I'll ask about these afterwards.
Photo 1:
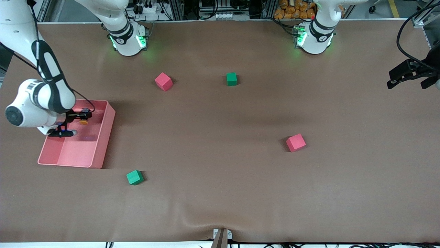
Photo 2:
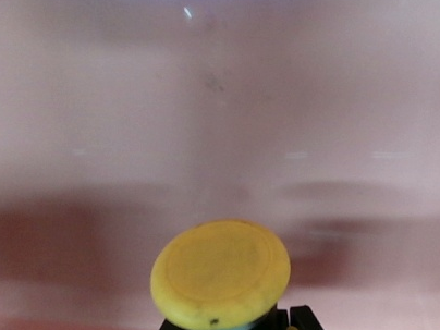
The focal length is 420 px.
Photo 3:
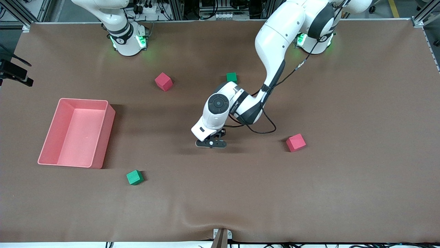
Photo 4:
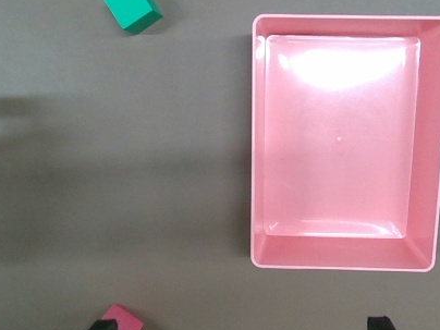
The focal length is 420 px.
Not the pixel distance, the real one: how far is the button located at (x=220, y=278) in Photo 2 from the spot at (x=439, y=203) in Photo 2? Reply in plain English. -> The 3D distance between the button located at (x=220, y=278) in Photo 2 and the spot at (x=439, y=203) in Photo 2 comes to 9 cm.
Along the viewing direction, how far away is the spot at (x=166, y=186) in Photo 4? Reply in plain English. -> The distance from the camera to the spot at (x=166, y=186) in Photo 4 is 67 cm.
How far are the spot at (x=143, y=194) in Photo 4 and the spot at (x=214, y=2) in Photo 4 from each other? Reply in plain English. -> The distance separating the spot at (x=143, y=194) in Photo 4 and the spot at (x=214, y=2) in Photo 4 is roughly 31 cm.
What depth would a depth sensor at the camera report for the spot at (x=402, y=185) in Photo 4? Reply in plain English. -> The spot at (x=402, y=185) in Photo 4 appears at a camera distance of 61 cm.
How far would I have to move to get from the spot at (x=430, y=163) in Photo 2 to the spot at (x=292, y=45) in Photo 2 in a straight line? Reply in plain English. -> Straight-line distance, the spot at (x=430, y=163) in Photo 2 to the spot at (x=292, y=45) in Photo 2: 7 cm.
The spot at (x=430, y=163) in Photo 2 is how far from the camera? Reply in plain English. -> The spot at (x=430, y=163) in Photo 2 has a depth from the camera of 15 cm.
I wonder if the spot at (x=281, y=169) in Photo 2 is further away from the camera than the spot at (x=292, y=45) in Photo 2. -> Yes.
